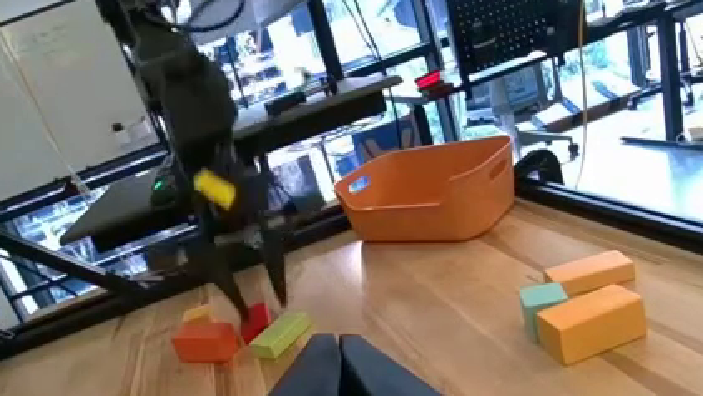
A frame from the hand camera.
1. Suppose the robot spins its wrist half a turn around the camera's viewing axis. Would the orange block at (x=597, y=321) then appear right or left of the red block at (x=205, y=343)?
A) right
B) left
B
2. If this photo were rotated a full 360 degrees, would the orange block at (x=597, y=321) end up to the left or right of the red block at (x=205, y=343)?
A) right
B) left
A
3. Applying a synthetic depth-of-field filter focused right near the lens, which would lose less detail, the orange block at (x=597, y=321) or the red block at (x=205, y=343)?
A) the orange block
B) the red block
A
